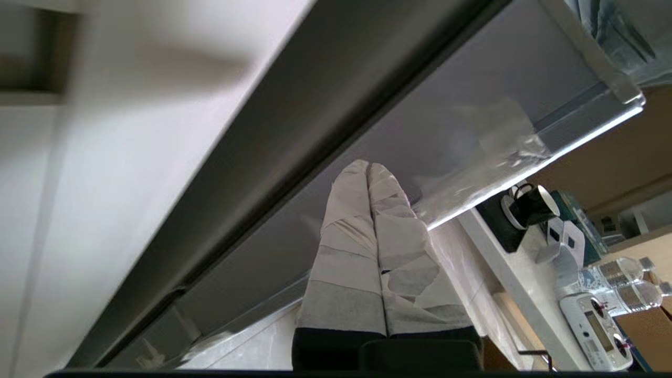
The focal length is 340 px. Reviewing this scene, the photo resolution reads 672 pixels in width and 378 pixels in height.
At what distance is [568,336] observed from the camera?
0.779m

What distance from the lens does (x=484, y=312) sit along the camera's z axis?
7.554ft

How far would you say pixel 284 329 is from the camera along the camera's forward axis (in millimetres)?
1302

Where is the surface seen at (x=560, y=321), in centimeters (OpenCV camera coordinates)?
(52.9, 30.5, 79.1)

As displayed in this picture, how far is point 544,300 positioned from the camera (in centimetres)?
79.5

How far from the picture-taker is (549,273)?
865 mm

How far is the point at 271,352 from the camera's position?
122.8cm

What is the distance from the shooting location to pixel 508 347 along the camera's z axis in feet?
7.325

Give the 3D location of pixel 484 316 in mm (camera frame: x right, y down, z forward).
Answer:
(1005, 838, 2276)

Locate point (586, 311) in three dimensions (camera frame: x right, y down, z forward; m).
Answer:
(0.595, 0.286, 0.801)

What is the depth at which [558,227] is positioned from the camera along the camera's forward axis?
0.947 meters

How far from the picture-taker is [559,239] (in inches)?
36.29
